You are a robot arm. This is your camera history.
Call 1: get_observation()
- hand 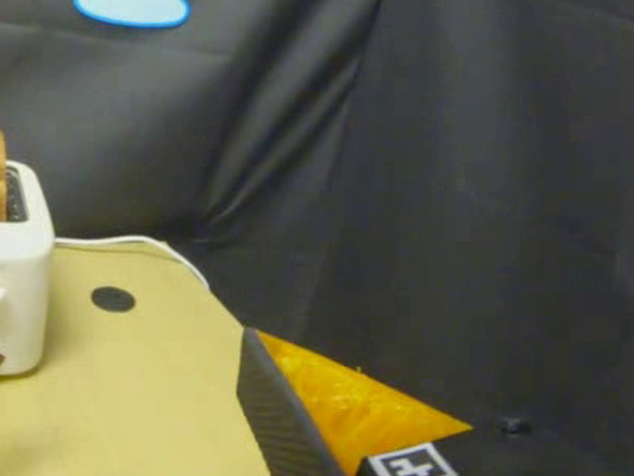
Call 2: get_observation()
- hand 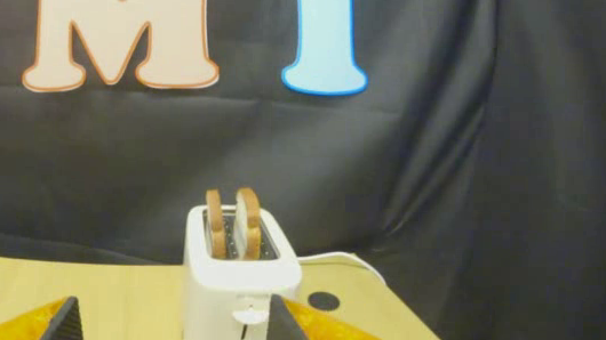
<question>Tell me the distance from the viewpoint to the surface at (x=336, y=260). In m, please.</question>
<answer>0.720 m</answer>
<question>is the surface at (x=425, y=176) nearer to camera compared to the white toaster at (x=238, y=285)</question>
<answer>no</answer>
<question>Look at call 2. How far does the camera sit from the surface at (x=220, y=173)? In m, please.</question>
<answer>0.690 m</answer>
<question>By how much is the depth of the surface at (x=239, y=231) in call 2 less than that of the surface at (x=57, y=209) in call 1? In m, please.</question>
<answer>0.184 m</answer>
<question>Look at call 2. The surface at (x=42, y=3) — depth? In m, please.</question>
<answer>0.477 m</answer>
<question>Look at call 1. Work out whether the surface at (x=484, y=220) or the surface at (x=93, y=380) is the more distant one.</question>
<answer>the surface at (x=484, y=220)</answer>
